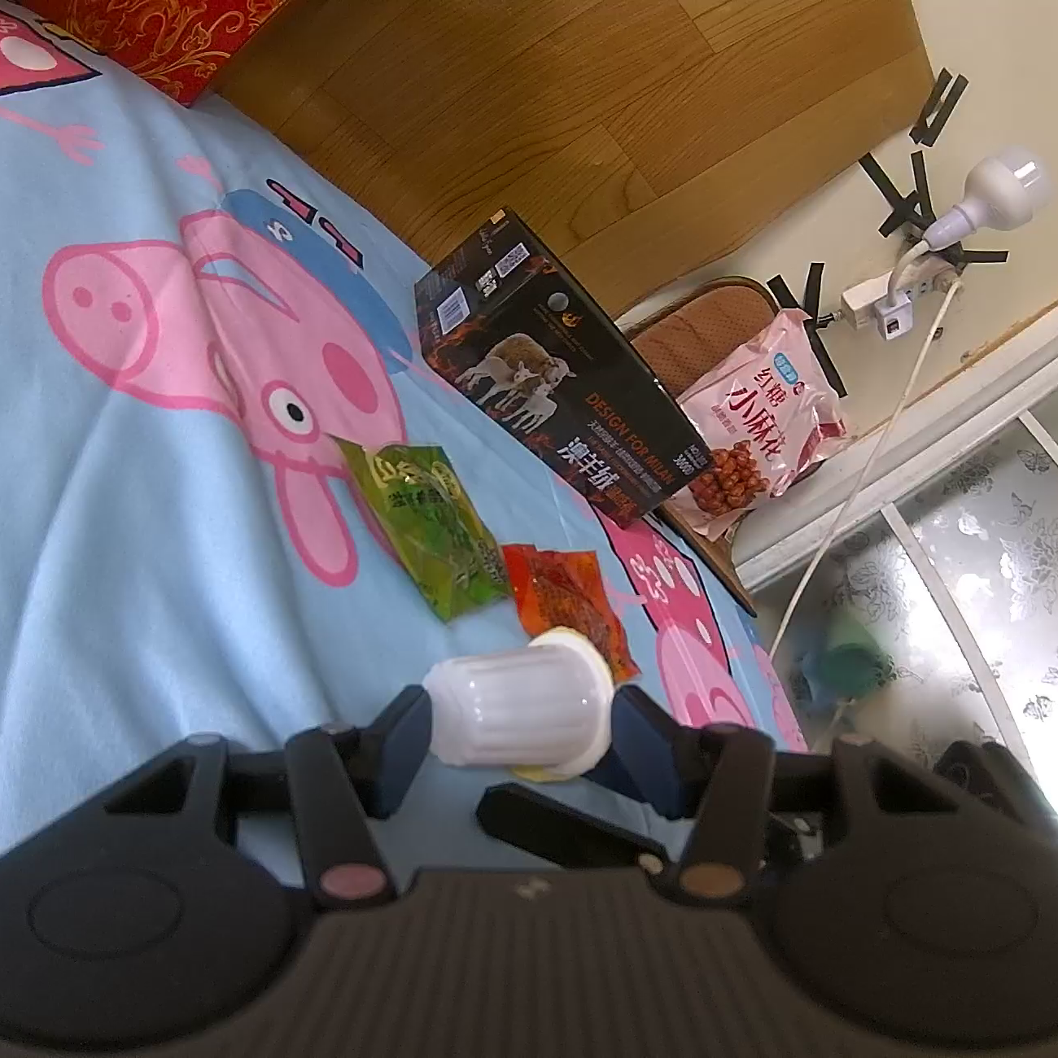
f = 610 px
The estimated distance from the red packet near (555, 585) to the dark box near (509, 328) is 138 mm.
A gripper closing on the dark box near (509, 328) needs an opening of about 84 mm.
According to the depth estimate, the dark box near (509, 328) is 295 mm from the camera.
